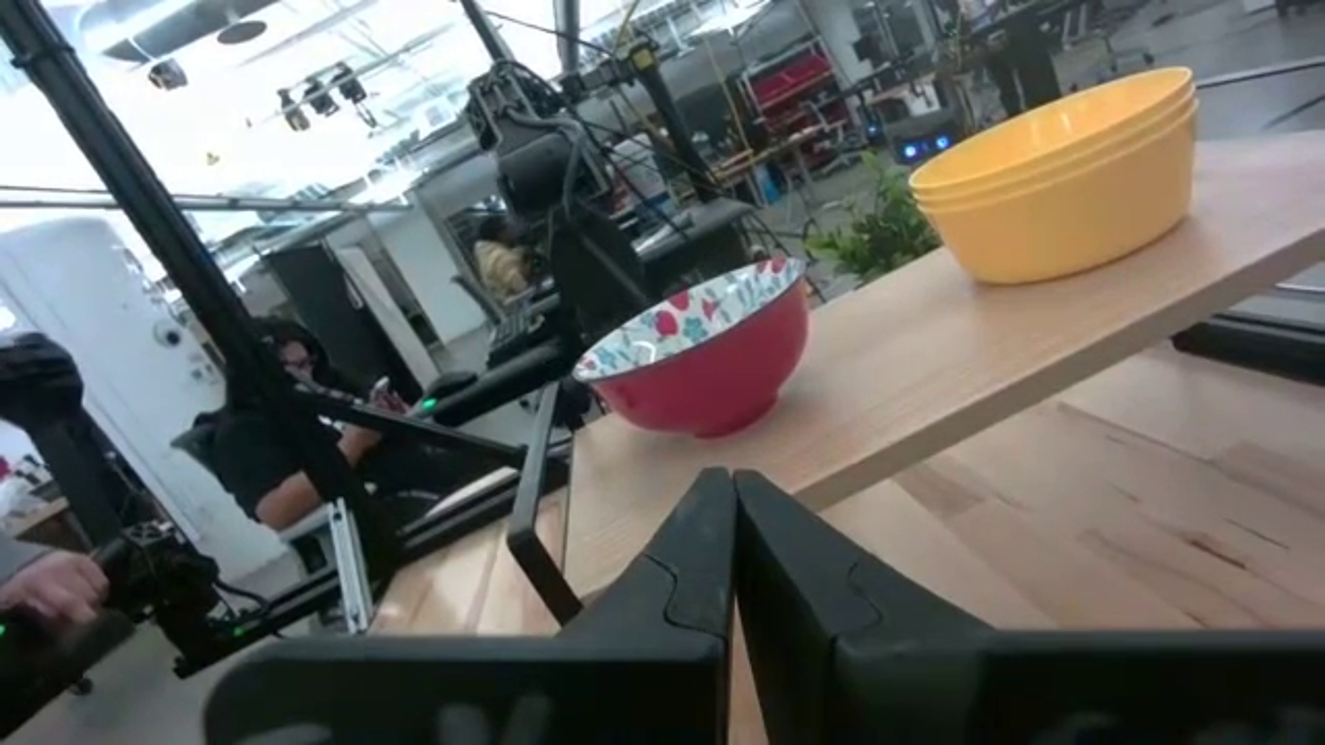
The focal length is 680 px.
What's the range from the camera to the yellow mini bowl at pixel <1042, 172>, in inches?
The camera is 10.8 in from the yellow mini bowl at pixel <1042, 172>.

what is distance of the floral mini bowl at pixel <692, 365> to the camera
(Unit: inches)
It's 10.6 in away.

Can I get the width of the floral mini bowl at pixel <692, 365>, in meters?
Just about 0.094 m.

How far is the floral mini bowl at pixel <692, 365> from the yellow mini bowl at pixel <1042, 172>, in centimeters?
Looks like 16.4 cm.

